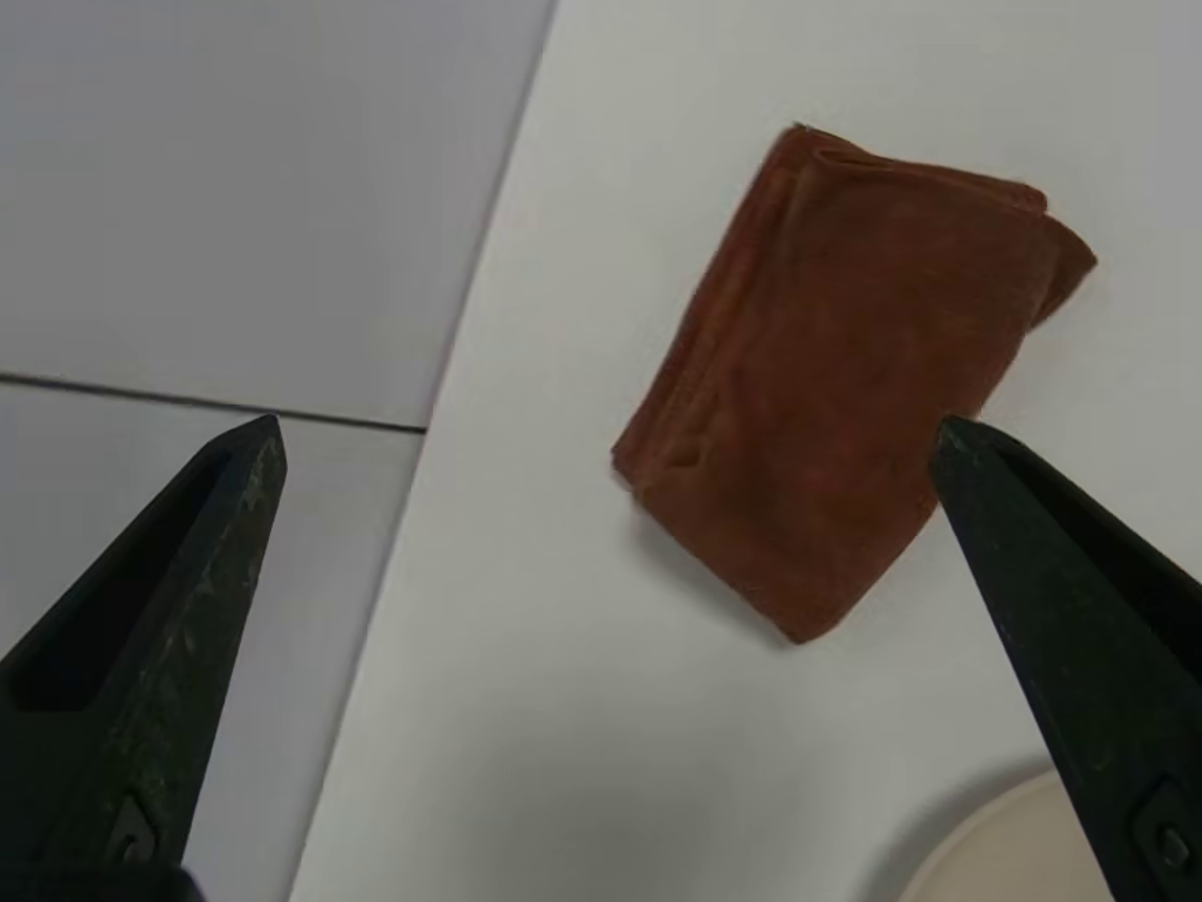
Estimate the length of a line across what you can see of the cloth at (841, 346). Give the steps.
True span ≈ 15.6 cm
Edges: (702, 560), (957, 170)
Span in pixels = √((957 − 702)² + (560 − 170)²) = 466 px
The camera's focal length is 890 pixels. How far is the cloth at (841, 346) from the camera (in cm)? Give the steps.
Distance from the camera = focal length × true span / span in pixels = 890 × 15.6 / 466 = 29.8 cm
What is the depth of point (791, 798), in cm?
32.5
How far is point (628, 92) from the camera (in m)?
0.381
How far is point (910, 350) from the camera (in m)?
0.285
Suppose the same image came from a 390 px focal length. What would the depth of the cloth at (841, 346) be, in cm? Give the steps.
Distance from the camera = focal length × true span / span in pixels = 390 × 15.6 / 466 = 13.1 cm
